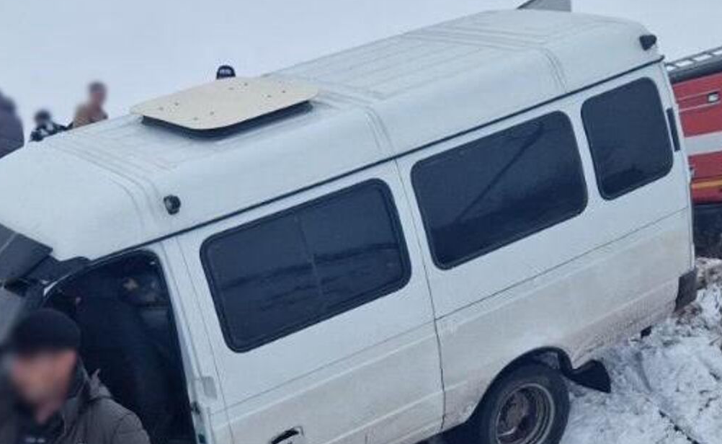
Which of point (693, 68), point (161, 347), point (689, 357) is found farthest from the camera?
point (693, 68)

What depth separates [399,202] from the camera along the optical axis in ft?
17.6

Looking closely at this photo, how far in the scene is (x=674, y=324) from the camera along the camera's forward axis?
7124mm

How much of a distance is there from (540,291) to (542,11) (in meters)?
2.16

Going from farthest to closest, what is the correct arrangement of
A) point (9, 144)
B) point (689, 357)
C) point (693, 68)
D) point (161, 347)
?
point (693, 68) > point (689, 357) > point (161, 347) > point (9, 144)

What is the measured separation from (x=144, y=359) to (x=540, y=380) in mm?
2424

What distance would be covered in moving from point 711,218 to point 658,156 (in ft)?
16.7

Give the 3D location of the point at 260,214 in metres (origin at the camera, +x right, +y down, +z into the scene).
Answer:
(-0.49, -0.03, 4.99)

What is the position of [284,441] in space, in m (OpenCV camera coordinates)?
(-0.37, 1.07, 4.95)

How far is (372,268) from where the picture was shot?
17.3 feet

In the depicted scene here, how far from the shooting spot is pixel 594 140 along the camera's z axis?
600 centimetres

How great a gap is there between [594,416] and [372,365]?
1.85 meters

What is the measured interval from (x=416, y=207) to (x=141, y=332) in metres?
1.61

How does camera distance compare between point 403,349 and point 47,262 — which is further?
point 403,349

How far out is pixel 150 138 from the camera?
17.8ft

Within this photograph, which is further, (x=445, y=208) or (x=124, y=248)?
(x=445, y=208)

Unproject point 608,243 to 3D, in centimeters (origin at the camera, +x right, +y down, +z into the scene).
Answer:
(145, 13, 599)

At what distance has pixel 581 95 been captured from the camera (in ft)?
19.6

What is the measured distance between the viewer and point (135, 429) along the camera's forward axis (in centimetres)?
332

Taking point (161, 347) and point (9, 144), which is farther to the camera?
point (161, 347)

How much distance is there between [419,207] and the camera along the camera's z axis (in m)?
5.43

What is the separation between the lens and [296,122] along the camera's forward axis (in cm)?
535

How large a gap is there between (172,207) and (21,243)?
0.68m
